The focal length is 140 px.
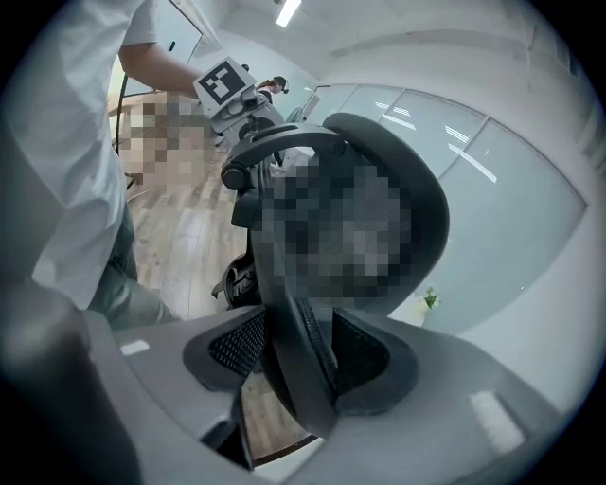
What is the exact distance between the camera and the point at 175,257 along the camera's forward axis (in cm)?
85.0

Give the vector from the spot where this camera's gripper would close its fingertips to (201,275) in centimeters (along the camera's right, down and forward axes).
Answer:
(-71.2, 20.7, 79.6)

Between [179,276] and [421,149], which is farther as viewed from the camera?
[421,149]

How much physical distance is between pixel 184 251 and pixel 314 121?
332.7 cm

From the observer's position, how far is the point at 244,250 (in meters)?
1.253

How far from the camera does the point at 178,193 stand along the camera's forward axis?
1171 mm

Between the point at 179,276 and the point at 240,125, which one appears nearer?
the point at 240,125

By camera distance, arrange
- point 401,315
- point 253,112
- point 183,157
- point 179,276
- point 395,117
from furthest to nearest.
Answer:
1. point 183,157
2. point 395,117
3. point 179,276
4. point 401,315
5. point 253,112

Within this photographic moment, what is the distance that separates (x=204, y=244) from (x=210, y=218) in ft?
1.076

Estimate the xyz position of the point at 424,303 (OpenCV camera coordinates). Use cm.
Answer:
(84.2, 43.8, 74.8)

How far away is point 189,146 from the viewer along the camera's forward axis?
5.863 feet

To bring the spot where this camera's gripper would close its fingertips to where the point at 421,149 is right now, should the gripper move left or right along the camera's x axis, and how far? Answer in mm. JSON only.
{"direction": "right", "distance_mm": 1137}

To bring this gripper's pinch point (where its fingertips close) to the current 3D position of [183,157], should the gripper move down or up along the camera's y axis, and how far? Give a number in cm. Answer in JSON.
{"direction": "up", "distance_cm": 121.2}

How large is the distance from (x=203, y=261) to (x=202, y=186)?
3.326ft

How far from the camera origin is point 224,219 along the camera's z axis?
53.11 inches

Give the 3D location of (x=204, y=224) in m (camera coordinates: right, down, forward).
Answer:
(-0.875, -0.131, 1.170)

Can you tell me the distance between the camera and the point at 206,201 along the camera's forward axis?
134.7 cm

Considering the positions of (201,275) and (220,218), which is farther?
(220,218)

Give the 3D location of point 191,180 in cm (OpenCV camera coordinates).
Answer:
(-128.8, -69.6, 138.9)

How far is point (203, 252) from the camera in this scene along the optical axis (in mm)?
1010

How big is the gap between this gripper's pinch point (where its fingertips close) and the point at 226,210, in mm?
1586

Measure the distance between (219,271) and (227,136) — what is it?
102.7cm

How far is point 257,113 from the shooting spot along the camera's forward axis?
0.654 feet

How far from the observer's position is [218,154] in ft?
6.830

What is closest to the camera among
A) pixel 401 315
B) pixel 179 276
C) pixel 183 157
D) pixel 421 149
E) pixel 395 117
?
pixel 401 315

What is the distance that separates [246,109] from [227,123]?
4.2 cm

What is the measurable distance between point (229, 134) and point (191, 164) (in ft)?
6.900
